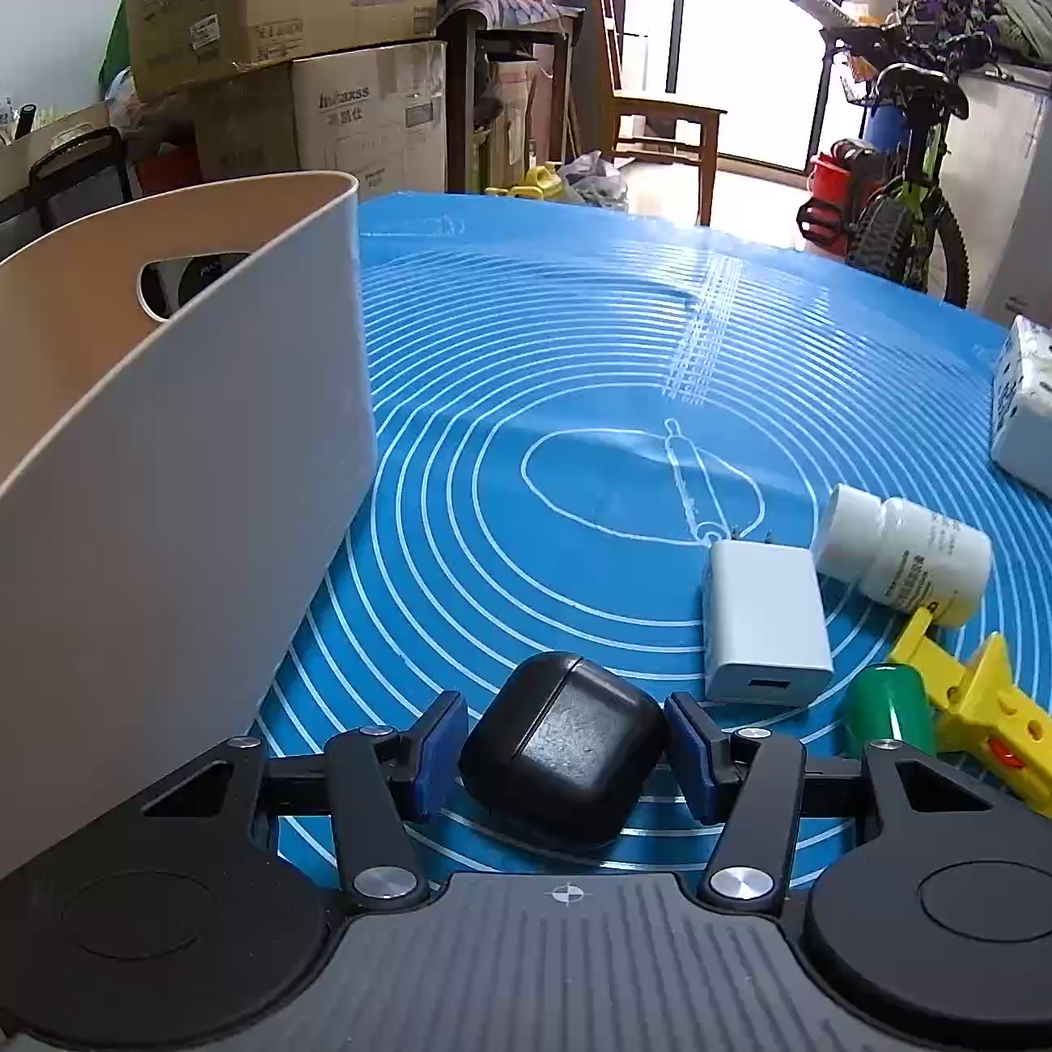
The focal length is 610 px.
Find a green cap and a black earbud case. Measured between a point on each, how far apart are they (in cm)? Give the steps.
Green cap: at (891, 713), depth: about 14.3 cm
Black earbud case: at (562, 753), depth: about 11.8 cm
Offset across the image: about 8.9 cm
Depth offset = 14.3 - 11.8 = 2.5 cm
Distance = sqrt(offset across the image^2 + depth offset^2) = sqrt(8.9^2 + 2.5^2) = 9.2 cm
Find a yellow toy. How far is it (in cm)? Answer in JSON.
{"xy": [1016, 729], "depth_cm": 14.1}
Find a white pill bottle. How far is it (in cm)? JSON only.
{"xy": [903, 559], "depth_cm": 16.9}
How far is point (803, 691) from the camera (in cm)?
15.9
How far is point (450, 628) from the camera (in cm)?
18.3
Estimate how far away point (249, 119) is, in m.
0.58
